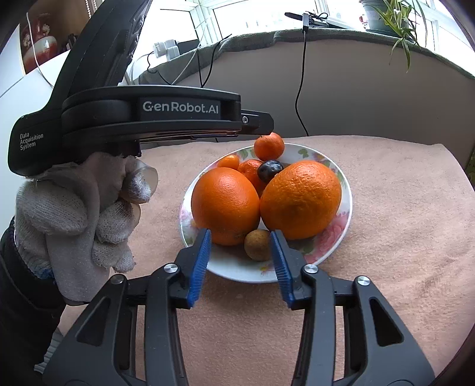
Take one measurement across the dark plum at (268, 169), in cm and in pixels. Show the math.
Actual size ≈ 2.6 cm
Opposite edges: (259, 178), (278, 161)
Apparent size = √((278 − 259)² + (178 − 161)²) = 25 px
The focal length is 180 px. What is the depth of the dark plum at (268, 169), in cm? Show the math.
Distance = focal length × actual size ÷ apparent size = 180 × 2.6 ÷ 25 = 18.7 cm
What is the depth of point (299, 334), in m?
0.10
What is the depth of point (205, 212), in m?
0.15
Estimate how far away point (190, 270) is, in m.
0.08
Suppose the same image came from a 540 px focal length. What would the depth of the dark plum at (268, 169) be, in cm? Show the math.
Distance = focal length × actual size ÷ apparent size = 540 × 2.6 ÷ 25 = 56.2 cm
